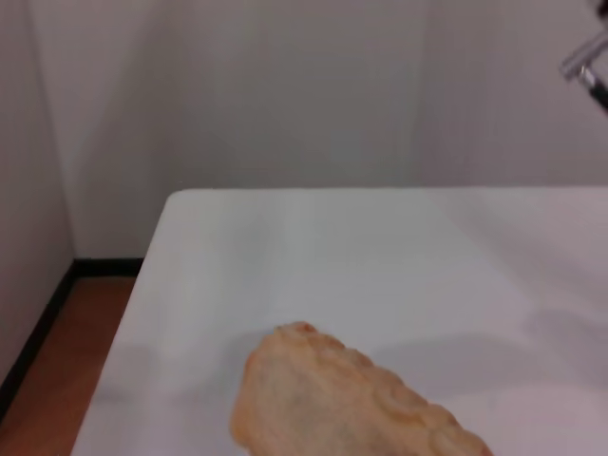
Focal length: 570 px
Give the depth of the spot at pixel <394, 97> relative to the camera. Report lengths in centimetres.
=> 106.6
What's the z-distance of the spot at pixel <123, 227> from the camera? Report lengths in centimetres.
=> 126.1
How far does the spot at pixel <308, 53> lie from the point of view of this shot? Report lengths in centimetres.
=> 104.3
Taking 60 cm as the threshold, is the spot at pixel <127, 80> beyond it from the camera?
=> yes
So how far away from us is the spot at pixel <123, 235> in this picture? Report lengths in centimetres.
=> 127.2
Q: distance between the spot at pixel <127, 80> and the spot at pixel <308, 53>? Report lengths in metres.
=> 0.347
